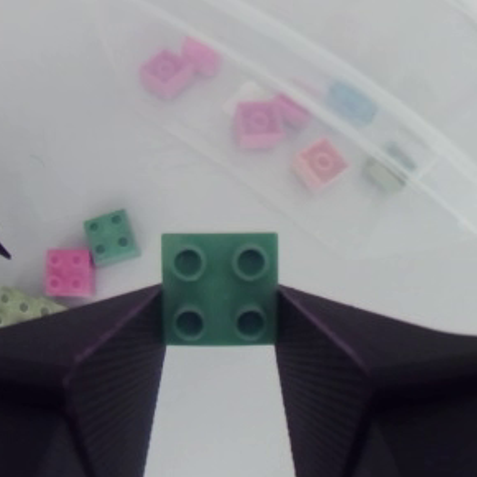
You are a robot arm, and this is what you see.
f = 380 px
Prompt: If you cut the photo vertically between the pink brick at [69, 265] and the green brick at [219, 265], would the green brick at [219, 265] be on the right-hand piece?
Response: Yes.

Prompt: Looking at the front of a transparency of this image, is the green brick at [219, 265] on the left or right of the pink brick at [69, 265]?
Response: Right.

Prompt: For which would a laser rangefinder at the camera measure a shorter light flight time: the pink brick at [69, 265] or the green brick at [219, 265]?
Response: The green brick.

Prompt: Suppose a radar at the camera lens pinged once. Would the echo off the green brick at [219, 265] arrive before the echo off the pink brick at [69, 265]?
Response: Yes.

